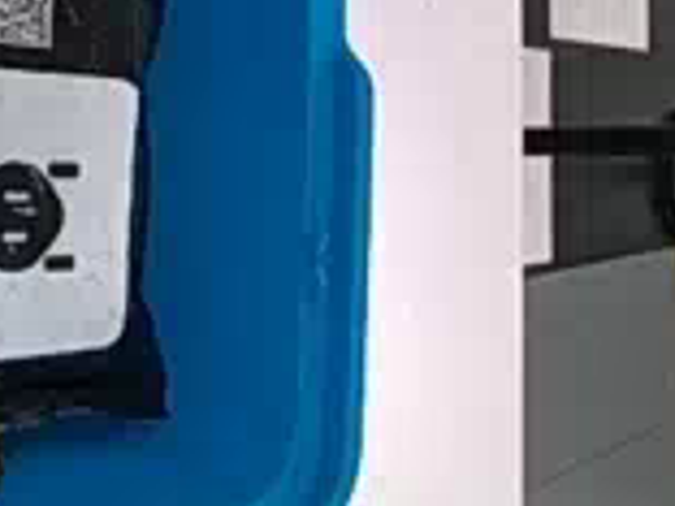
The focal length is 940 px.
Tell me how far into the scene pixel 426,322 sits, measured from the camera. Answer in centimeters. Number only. 36.9
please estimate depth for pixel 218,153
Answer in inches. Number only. 9.6
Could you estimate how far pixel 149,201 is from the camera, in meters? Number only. 0.258
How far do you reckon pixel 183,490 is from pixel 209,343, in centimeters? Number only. 4.5
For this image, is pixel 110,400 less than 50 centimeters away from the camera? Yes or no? yes
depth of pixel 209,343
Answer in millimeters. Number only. 248
